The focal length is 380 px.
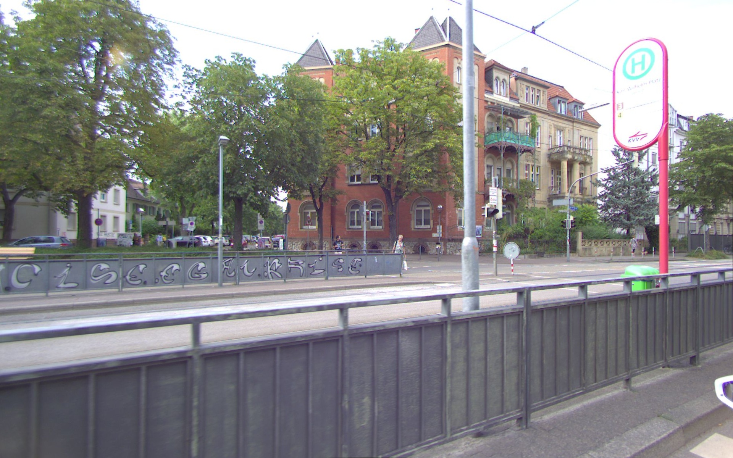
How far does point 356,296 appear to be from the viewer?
8.99m

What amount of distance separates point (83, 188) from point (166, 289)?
1208cm

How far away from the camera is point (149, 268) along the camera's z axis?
9.89 metres

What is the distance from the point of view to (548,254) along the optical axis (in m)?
28.1

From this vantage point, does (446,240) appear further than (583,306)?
Yes

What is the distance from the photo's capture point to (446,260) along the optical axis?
74.6 feet

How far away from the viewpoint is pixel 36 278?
868 centimetres

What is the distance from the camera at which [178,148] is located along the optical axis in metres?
18.6

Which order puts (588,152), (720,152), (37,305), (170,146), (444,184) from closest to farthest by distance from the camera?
1. (37,305)
2. (170,146)
3. (444,184)
4. (720,152)
5. (588,152)

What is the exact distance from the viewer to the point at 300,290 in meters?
9.60

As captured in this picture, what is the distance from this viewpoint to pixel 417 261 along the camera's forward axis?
22036mm

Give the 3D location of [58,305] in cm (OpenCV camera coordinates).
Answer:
(-603, 137, 728)

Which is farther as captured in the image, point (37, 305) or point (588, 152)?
point (588, 152)

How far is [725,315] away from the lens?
4680 mm

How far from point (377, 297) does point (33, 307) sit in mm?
6736

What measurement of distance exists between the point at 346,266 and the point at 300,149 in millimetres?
8991

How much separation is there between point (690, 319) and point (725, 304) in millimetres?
1011

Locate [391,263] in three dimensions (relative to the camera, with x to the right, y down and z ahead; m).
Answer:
(0.81, 1.10, 13.54)

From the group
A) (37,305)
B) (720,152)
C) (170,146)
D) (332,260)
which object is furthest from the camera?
(720,152)

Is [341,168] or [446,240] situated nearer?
[446,240]

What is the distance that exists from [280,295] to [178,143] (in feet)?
41.6

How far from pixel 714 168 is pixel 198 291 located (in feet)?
142

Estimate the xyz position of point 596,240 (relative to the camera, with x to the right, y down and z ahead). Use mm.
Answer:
(19436, 741, 32211)
